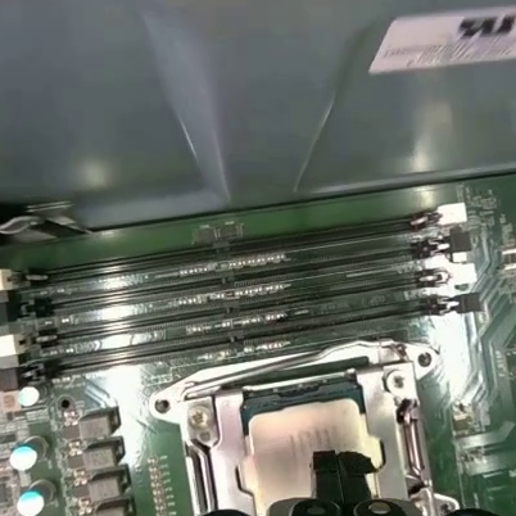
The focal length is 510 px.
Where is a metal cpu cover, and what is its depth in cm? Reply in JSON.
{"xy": [253, 420], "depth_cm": 17.2}
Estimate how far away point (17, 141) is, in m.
0.095
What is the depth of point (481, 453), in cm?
18.8
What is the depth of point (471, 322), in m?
0.189
